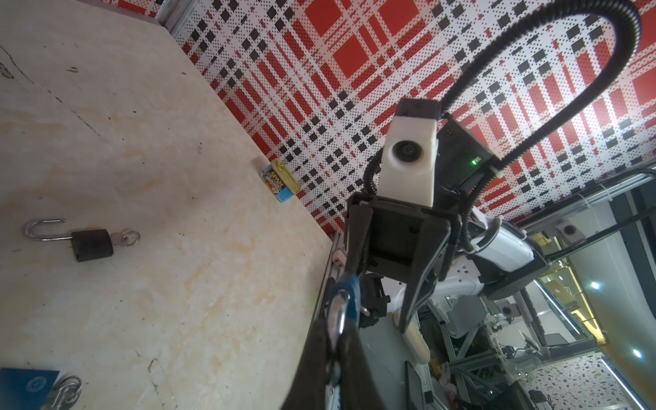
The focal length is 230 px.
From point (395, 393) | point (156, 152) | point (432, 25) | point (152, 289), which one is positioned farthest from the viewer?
point (395, 393)

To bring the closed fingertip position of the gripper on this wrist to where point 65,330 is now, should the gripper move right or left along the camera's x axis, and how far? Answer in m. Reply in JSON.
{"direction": "left", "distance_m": 0.253}

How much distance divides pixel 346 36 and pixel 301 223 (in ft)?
1.53

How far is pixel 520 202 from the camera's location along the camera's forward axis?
2.229 ft

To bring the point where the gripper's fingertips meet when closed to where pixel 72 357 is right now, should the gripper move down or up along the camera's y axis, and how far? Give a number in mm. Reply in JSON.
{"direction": "down", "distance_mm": 83}

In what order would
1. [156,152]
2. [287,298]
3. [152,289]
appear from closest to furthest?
[152,289], [156,152], [287,298]

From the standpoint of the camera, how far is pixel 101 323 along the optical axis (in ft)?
0.79

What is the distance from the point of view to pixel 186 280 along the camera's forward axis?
327 millimetres

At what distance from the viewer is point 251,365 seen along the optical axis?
341mm

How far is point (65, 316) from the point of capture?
222 mm

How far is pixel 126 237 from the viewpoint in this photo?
0.960ft

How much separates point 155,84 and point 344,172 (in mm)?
490

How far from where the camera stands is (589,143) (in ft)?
1.94

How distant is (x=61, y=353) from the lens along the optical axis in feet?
0.69

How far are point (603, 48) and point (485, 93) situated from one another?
0.784ft

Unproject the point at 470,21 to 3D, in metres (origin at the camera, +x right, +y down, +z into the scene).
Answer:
(0.318, -0.393, 0.532)

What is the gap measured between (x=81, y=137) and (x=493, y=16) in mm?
798

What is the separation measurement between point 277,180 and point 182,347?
37.9 centimetres

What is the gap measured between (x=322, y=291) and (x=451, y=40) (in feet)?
2.12

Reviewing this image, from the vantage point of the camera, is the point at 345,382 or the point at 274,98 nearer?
the point at 345,382

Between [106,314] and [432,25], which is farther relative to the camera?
[432,25]

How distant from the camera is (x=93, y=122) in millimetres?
329

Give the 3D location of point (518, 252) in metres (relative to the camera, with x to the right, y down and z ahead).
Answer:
(0.311, 0.078, 0.387)

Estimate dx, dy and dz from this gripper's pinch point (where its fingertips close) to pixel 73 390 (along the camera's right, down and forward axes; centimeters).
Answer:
(-22.6, 10.2, 10.7)

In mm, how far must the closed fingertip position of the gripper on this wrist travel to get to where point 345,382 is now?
30

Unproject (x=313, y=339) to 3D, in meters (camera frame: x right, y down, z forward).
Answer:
(-0.007, 0.044, 0.080)

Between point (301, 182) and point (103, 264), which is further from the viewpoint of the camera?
point (301, 182)
